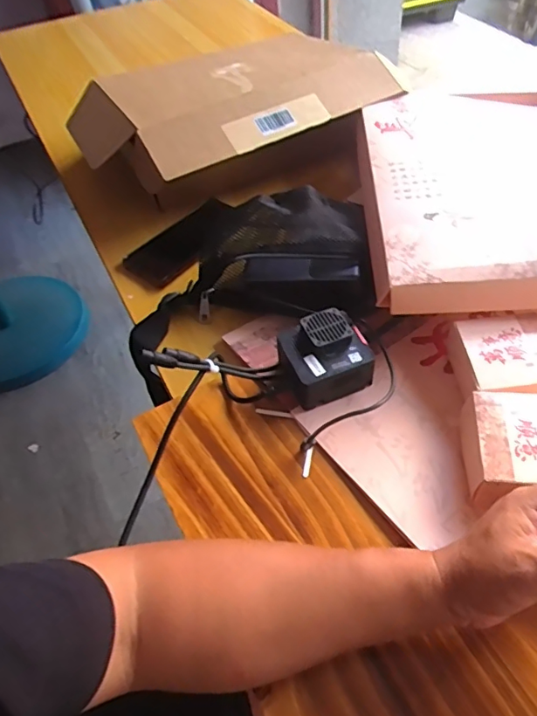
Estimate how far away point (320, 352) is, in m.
0.47
